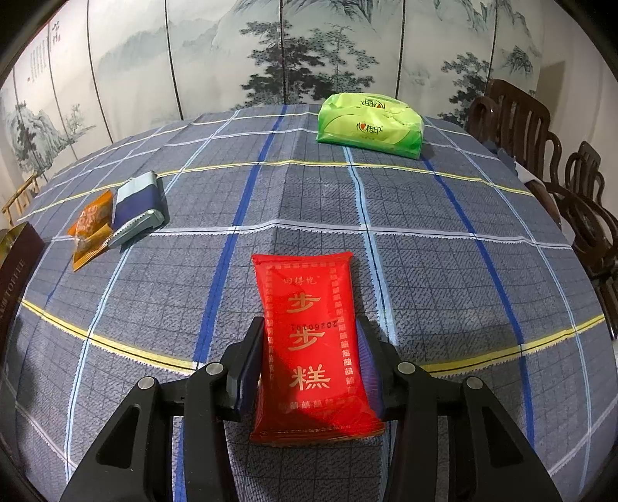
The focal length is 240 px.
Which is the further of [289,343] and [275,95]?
[275,95]

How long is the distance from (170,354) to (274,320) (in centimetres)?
7.1

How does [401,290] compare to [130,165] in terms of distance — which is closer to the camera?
[401,290]

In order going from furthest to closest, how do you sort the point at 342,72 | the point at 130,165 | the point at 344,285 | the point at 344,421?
the point at 342,72, the point at 130,165, the point at 344,285, the point at 344,421

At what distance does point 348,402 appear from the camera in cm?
8.8

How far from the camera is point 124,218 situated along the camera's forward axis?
0.572 ft

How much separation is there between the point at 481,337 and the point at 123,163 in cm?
54.5

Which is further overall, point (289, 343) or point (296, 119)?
point (296, 119)

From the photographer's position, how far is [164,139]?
0.36m

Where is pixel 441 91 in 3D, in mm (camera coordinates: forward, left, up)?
(774, -615, 799)

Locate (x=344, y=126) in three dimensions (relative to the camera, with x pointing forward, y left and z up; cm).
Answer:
(25.6, -4.2, 16.5)

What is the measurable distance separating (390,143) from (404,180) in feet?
0.21

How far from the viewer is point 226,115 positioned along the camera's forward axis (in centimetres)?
41.4

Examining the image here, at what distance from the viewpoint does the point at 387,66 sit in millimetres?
711

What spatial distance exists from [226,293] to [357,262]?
88 mm

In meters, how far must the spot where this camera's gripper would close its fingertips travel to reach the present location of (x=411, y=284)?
0.07

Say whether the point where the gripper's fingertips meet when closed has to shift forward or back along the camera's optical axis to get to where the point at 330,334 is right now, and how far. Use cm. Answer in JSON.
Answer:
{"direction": "back", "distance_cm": 2.1}

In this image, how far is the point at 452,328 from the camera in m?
0.12

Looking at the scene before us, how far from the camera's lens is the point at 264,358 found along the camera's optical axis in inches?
3.92

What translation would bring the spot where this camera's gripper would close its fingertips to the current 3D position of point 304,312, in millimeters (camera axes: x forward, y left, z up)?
(-14, 4, 12)

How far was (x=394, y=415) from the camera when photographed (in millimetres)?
61

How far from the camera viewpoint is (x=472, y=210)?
7.94 inches

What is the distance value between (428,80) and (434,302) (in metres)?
1.14

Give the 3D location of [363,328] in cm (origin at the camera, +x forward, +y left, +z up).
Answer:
(10.3, -2.4, -3.0)

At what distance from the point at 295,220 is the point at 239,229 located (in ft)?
0.15

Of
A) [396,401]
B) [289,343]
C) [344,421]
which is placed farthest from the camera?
[289,343]

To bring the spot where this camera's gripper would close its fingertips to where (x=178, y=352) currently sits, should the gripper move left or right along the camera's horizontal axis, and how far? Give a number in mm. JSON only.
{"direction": "left", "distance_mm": 78}
